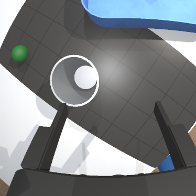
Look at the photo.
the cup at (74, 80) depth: 286 mm
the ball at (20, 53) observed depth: 260 mm
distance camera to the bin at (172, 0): 222 mm
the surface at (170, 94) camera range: 270 mm
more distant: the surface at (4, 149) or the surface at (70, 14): the surface at (4, 149)
